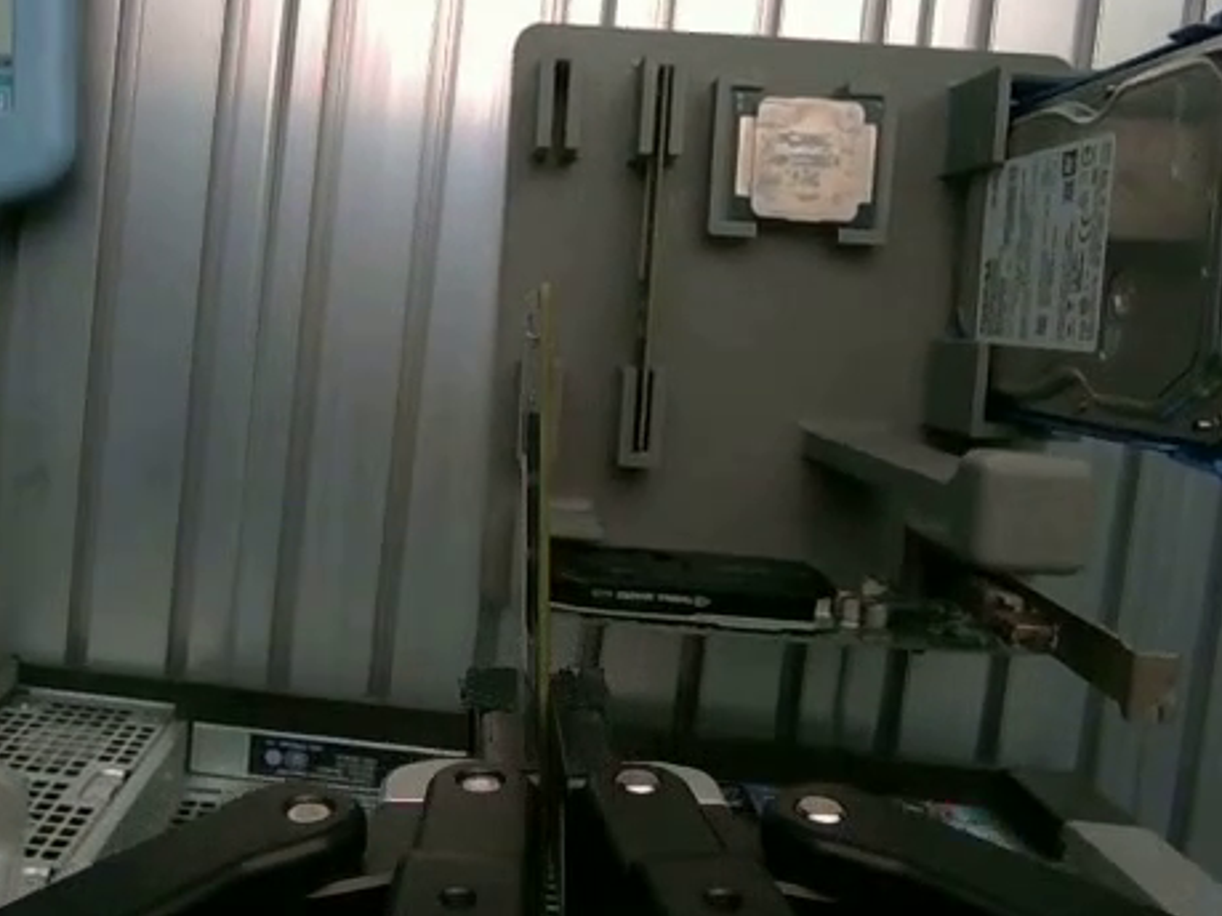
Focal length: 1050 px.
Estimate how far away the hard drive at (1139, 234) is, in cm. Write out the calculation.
Real size ≈ 10.5 cm
Opposite edges: (1139, 62), (1139, 438)
Size in the image = 438 − 62 = 376 px
Distance from the camera = focal length × real size ÷ size in the image = 1050 × 10.5 ÷ 376 = 29.3 cm
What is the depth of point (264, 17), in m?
0.392
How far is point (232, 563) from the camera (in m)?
0.401
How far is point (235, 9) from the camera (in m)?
0.392
